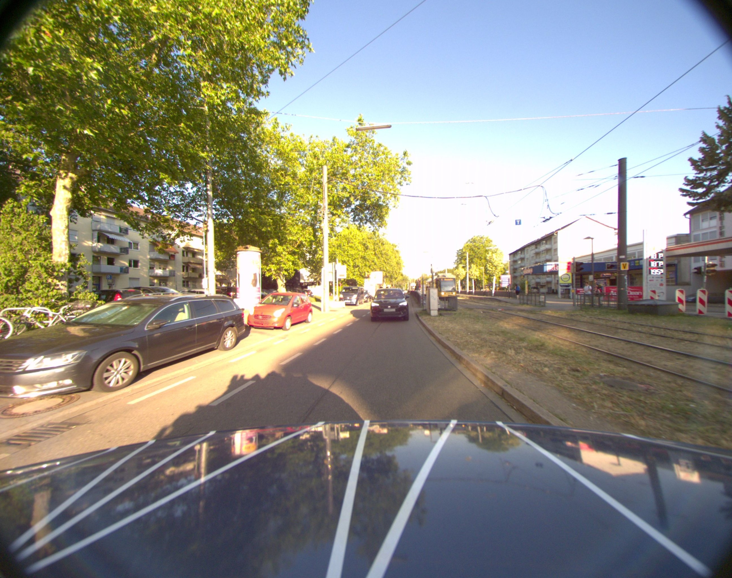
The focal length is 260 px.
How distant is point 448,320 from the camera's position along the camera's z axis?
11.7m

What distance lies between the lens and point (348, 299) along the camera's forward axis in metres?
24.4

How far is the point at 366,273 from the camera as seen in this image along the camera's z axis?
52.2 meters

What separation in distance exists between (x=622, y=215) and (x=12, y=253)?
2565 cm

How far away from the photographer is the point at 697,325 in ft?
30.7

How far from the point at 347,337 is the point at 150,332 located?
223 inches

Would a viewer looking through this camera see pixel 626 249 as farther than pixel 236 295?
Yes

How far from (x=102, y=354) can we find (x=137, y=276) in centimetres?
4677

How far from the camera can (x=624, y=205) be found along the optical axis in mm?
13969

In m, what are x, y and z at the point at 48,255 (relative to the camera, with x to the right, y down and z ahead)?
(-11.96, -1.37, 9.66)

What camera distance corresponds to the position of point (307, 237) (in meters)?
22.1

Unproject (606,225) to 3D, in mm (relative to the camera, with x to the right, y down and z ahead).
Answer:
(55241, -15259, 59358)

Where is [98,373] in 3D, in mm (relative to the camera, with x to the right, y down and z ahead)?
(-4047, 1230, 3871)

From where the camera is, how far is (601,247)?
59708 mm

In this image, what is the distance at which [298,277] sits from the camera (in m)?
61.7

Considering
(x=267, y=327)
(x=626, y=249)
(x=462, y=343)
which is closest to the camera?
(x=462, y=343)

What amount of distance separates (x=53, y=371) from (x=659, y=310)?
18.7m

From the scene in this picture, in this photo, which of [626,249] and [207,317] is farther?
[626,249]

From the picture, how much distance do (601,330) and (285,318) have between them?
11.6 meters

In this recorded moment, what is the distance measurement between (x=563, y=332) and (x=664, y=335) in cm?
275

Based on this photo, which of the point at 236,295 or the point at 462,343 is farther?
the point at 236,295

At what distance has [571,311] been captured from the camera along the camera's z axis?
15.4 metres

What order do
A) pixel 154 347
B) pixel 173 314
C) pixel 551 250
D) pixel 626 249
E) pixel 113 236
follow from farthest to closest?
pixel 551 250
pixel 626 249
pixel 113 236
pixel 173 314
pixel 154 347
